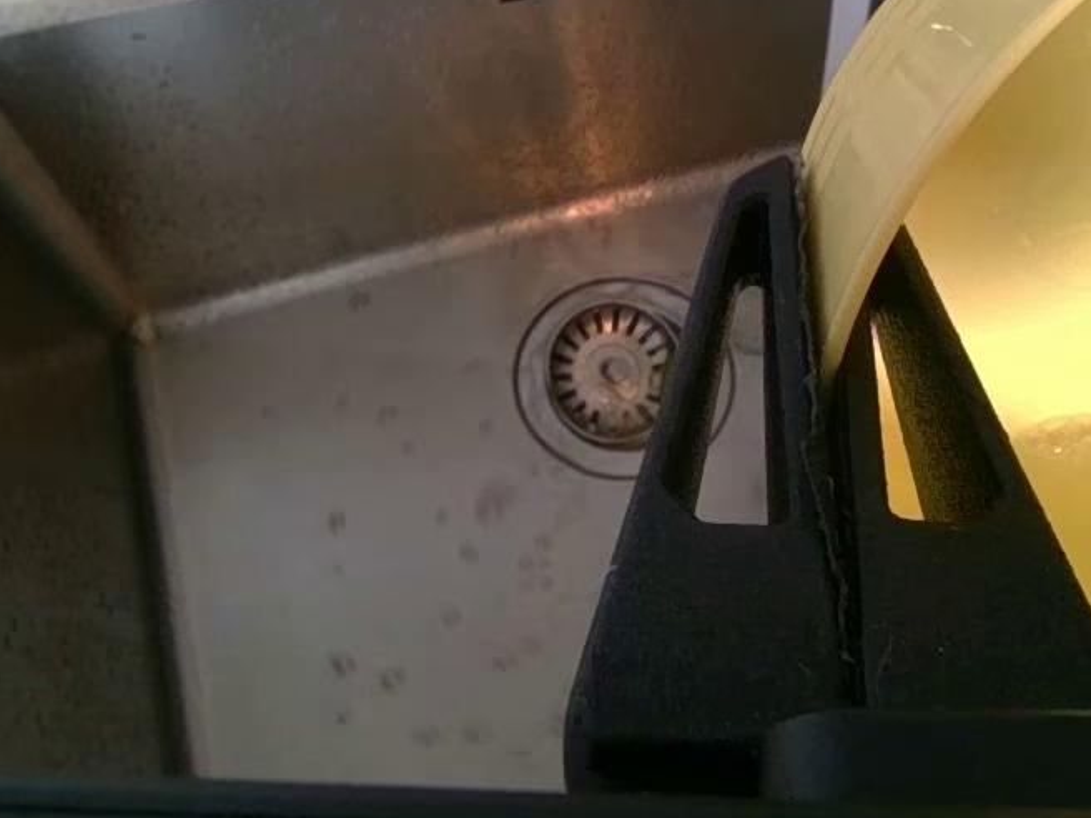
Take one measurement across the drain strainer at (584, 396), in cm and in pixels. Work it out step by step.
Real span ≈ 10.0 cm
Edge pixels: (567, 463), (616, 280)
Span in the image = sqrt((616 - 567)^2 + (463 - 280)^2) = 189 px
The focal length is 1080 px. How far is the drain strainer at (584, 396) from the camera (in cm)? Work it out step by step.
Depth = focal length * real span / span in the image = 1080 * 10.0 / 189 = 57.1 cm
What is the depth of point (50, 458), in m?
0.407
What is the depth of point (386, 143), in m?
0.504
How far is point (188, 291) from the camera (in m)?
0.533
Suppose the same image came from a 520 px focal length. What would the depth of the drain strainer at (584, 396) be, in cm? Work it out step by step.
Depth = focal length * real span / span in the image = 520 * 10.0 / 189 = 27.5 cm
